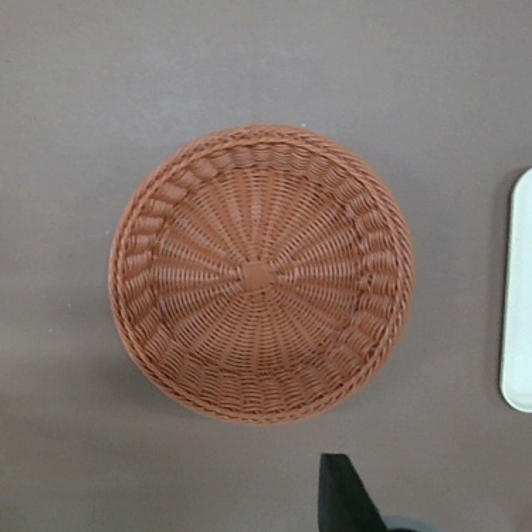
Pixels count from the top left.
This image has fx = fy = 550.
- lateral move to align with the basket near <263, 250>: Right 3 in.
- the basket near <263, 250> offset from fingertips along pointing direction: 16 in.
